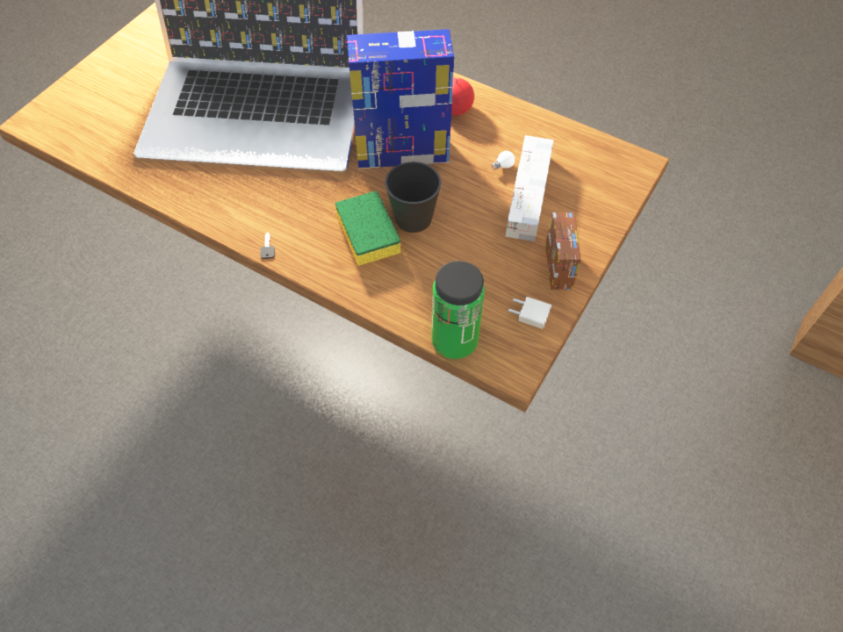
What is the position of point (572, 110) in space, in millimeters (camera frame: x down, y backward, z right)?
(-704, -2661, 518)

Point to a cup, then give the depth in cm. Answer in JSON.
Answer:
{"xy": [413, 189], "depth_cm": 118.2}

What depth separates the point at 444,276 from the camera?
0.955 meters

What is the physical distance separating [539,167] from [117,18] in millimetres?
2336

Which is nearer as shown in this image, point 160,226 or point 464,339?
point 464,339

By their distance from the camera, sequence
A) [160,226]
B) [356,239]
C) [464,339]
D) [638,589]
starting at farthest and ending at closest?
[160,226] → [638,589] → [356,239] → [464,339]

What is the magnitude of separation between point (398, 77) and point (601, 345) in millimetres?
1255

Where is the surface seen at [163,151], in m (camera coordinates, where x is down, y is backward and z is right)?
(-0.265, -1.250, -0.414)

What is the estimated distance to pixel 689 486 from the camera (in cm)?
194.0

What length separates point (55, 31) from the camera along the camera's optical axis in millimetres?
2872

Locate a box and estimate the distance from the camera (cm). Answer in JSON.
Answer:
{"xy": [529, 189], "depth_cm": 117.5}

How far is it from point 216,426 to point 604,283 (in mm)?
1160

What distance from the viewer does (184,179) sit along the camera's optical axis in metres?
1.234

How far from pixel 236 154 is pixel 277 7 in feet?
0.847

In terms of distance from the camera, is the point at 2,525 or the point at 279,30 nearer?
the point at 279,30

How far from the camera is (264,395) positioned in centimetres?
207.0

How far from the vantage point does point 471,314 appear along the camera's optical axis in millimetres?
967

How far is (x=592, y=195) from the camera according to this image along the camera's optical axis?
48.05 inches

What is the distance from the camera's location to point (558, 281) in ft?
3.624
